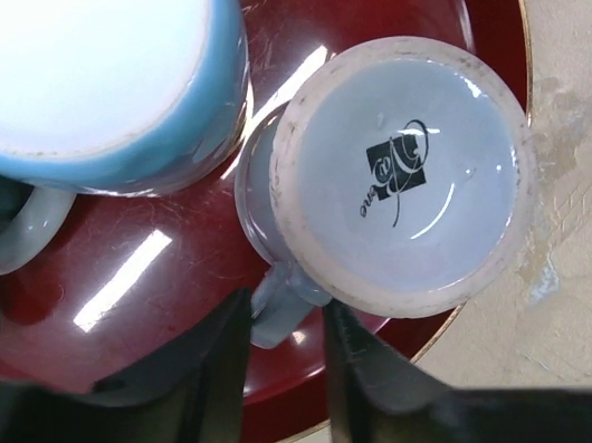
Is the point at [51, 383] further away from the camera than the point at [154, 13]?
Yep
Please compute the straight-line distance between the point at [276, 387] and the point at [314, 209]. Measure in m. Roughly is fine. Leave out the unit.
0.13
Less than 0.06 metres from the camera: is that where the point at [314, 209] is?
Nope
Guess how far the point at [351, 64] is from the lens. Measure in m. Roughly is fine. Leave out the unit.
0.10
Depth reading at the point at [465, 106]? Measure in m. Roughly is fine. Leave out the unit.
0.10
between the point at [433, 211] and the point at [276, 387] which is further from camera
point at [276, 387]
